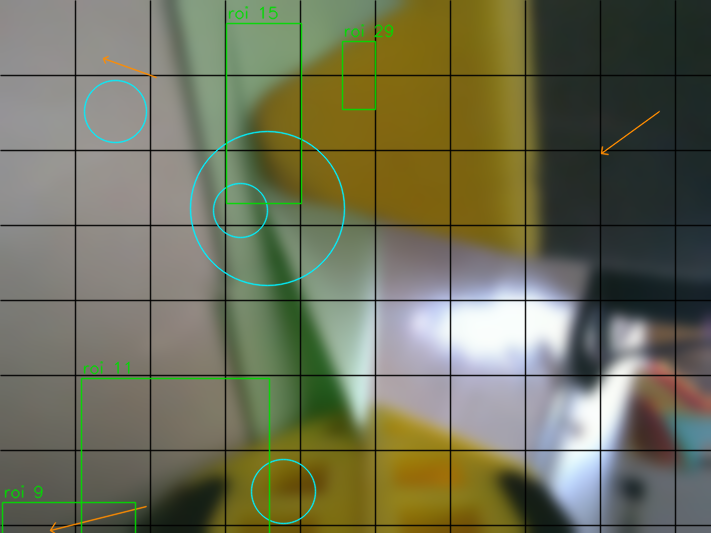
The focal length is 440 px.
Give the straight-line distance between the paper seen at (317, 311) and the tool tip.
approx. 0.029 metres
